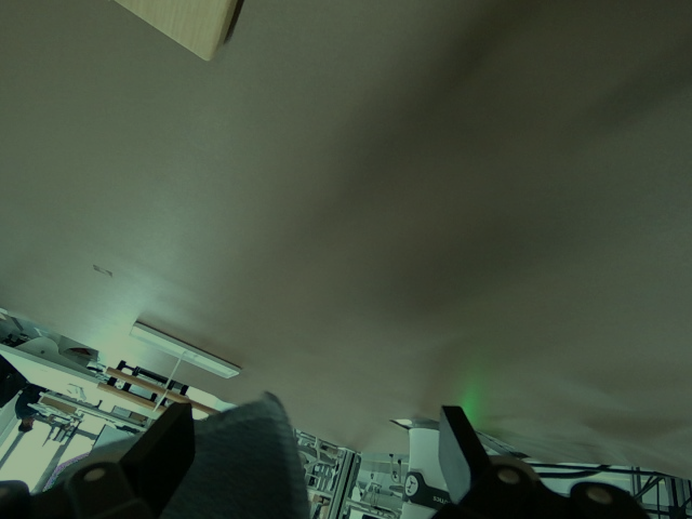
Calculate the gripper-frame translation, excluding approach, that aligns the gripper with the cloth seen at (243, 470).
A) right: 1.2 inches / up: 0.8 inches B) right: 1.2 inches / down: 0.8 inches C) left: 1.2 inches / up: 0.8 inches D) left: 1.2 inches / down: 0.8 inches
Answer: D) left: 1.2 inches / down: 0.8 inches
